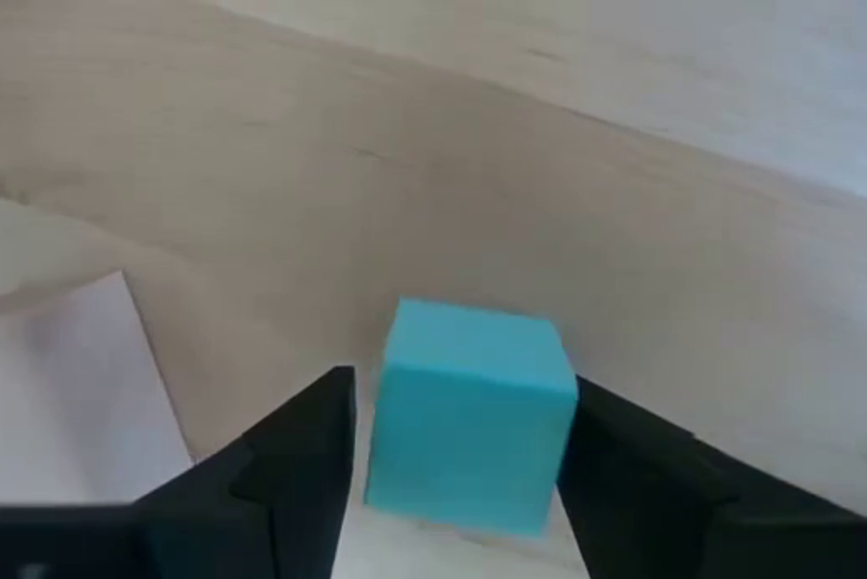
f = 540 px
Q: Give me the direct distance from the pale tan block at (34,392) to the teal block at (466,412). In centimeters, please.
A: 8.0 centimeters.
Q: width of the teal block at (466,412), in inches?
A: 1.2 inches.
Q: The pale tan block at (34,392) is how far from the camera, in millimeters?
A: 100 millimeters.
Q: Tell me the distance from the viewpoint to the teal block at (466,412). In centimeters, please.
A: 8.5 centimeters.
